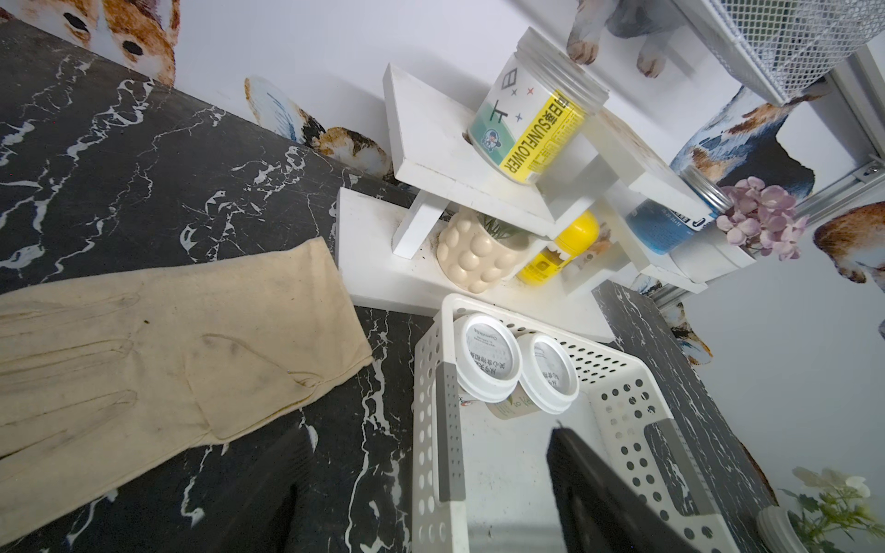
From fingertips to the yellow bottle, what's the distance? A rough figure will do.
38 centimetres

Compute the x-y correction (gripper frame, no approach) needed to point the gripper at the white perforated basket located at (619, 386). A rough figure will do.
24 centimetres right; 21 centimetres down

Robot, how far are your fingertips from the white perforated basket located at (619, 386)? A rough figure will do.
39 centimetres

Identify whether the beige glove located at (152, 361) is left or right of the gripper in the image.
Left

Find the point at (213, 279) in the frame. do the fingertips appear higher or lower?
Lower

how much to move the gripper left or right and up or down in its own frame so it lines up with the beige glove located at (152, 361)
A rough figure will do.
18 centimetres left; 5 centimetres down

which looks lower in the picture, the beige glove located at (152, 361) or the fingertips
The fingertips

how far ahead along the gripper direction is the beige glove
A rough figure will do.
9 centimetres

